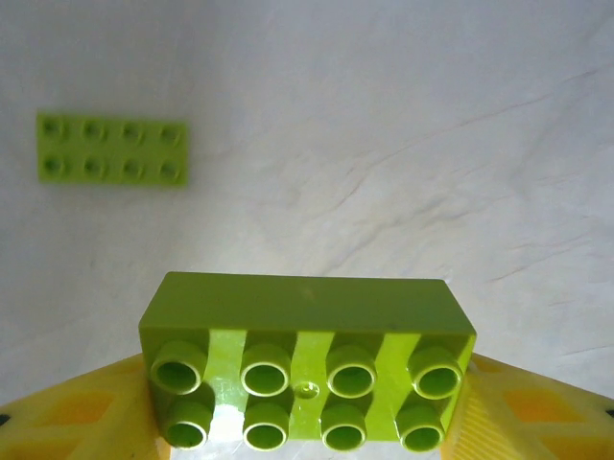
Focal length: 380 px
- the flat lime green lego at <112, 150> span across: 3.0 cm
- farther one between the flat lime green lego at <112, 150> and the lime green eight-stud lego at <307, 369>: the flat lime green lego
- Euclidean the lime green eight-stud lego at <307, 369>–the flat lime green lego at <112, 150>: 14.1 cm
